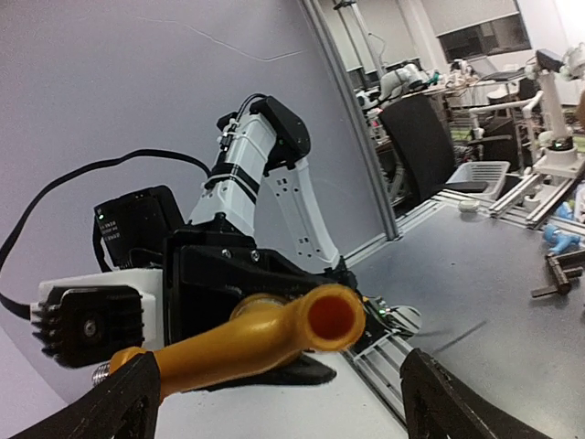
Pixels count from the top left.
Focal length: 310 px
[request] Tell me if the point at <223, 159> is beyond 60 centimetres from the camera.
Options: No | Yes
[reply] No
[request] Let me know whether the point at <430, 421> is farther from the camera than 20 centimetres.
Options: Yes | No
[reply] No
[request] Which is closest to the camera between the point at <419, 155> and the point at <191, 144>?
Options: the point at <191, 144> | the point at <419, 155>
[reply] the point at <191, 144>
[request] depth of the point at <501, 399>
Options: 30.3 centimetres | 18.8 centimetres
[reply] 30.3 centimetres
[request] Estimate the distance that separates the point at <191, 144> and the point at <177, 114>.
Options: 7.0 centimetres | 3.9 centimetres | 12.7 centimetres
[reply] 7.0 centimetres
